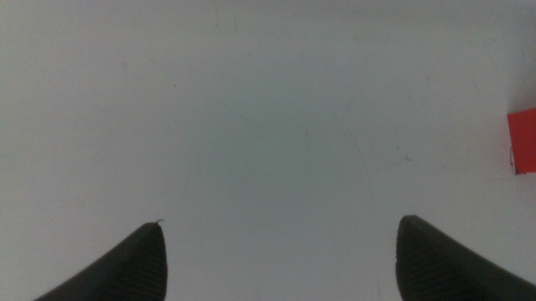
**Question:** How far should you strafe to line up with the red cube?
(A) 209 millimeters left
(B) 209 millimeters right
**Answer:** B

**Question:** how far till the fingertips are even with the red cube
(A) 203 millimeters
(B) 312 millimeters
**Answer:** A

